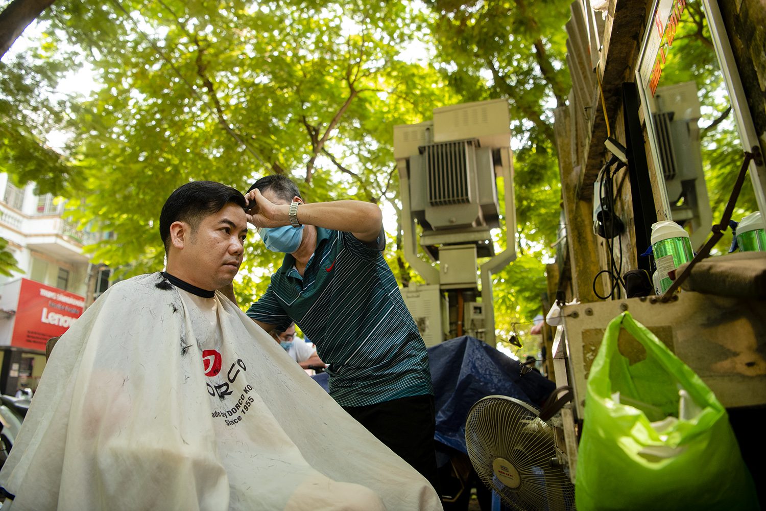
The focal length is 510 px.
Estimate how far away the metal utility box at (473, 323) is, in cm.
424.2
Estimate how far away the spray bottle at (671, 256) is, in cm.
141.1
